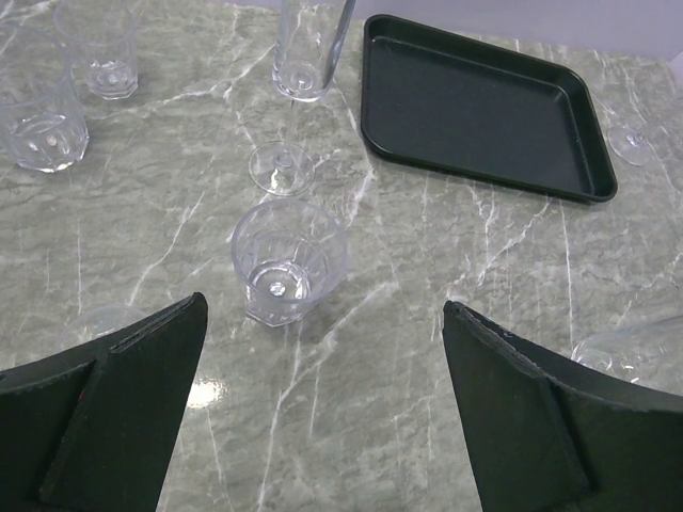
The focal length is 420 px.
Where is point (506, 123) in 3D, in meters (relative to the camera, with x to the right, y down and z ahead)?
(0.225, -0.183, 0.562)

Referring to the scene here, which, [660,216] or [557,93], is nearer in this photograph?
[660,216]

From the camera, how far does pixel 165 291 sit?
1.163 ft

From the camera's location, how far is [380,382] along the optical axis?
368mm

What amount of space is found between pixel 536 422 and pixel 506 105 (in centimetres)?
59.0

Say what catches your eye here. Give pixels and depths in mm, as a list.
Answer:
- tumbler [288,259]: 392 mm

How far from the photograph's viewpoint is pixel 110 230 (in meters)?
0.364

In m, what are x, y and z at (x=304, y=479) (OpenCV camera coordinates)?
(-0.027, 0.171, 0.321)

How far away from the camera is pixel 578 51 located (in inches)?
27.19

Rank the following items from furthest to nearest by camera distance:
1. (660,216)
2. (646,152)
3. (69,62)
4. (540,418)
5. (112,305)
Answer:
(646,152), (660,216), (69,62), (112,305), (540,418)

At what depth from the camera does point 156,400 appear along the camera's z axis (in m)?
0.111

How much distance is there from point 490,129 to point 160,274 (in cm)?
43.9

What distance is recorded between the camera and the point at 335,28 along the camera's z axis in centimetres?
28.6

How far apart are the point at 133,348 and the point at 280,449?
260 millimetres

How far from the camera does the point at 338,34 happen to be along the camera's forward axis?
0.960 feet

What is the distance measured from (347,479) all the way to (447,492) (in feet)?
0.285

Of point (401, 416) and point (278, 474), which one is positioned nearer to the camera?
point (278, 474)

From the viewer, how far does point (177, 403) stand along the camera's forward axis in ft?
0.412
